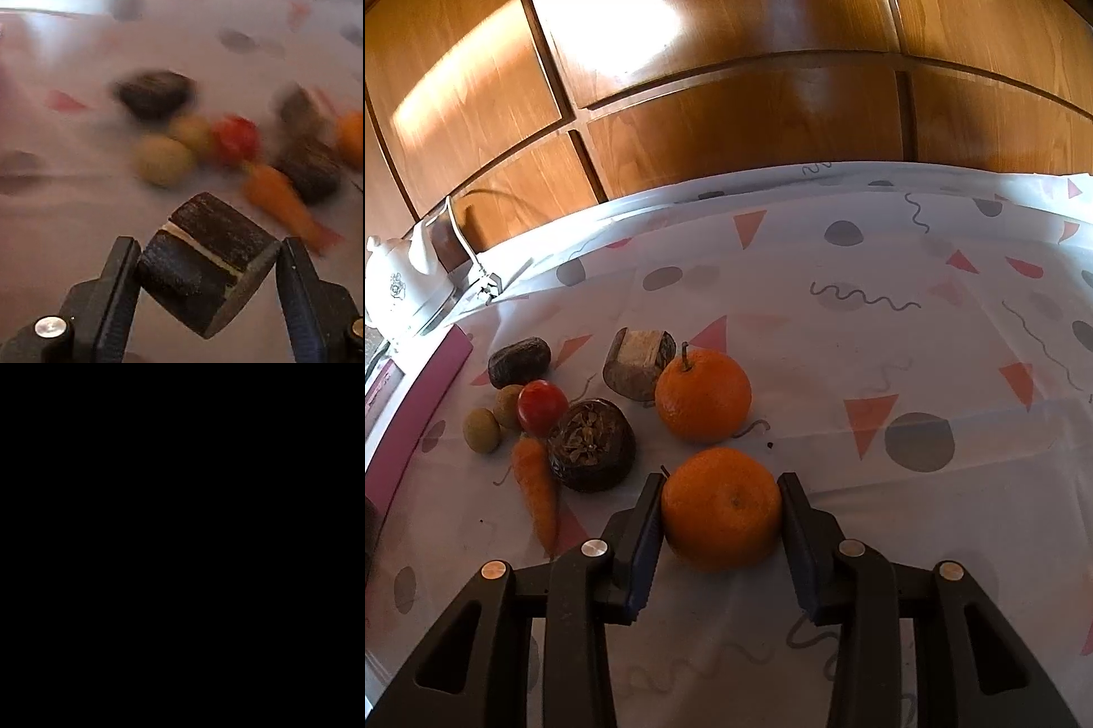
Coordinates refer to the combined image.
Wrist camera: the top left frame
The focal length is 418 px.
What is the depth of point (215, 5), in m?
0.35
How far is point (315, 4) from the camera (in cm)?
38.2
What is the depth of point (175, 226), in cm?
10.7
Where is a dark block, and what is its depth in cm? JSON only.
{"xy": [208, 262], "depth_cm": 10.0}
